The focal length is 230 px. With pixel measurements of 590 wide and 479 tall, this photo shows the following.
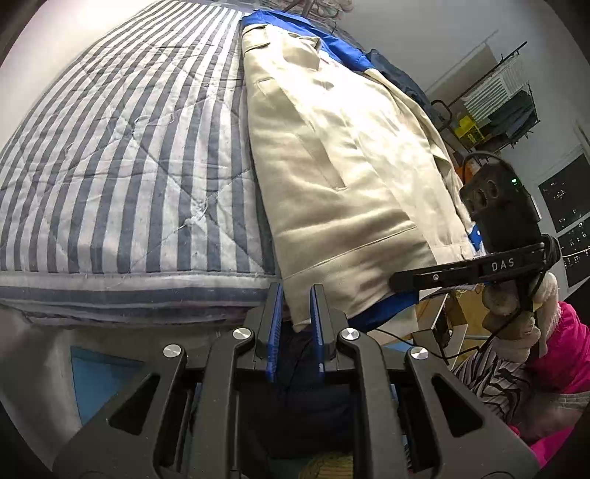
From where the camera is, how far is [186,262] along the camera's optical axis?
0.153 m

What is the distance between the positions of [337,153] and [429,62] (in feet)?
6.823

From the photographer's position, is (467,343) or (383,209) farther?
(467,343)

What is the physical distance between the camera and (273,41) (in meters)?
0.312

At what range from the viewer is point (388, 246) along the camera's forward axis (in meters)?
0.190

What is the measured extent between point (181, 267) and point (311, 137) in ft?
0.587

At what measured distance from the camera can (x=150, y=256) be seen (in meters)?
0.140

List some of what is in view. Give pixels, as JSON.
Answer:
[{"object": "plain pale wall", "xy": [423, 33]}, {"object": "black wire rack", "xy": [505, 96]}]

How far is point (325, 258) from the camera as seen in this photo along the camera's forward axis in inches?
7.12

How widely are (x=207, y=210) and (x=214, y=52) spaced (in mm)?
299

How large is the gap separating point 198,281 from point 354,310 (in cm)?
12.4

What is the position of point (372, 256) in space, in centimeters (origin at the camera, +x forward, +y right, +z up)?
(18.9, 6.7, -1.7)

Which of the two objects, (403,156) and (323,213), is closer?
(323,213)

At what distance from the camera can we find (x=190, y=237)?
0.161 m

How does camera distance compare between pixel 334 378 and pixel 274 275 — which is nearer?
pixel 334 378

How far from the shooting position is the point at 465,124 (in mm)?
1818

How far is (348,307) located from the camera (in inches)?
6.98

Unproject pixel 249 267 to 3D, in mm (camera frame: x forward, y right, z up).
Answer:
(175, -35, -24)
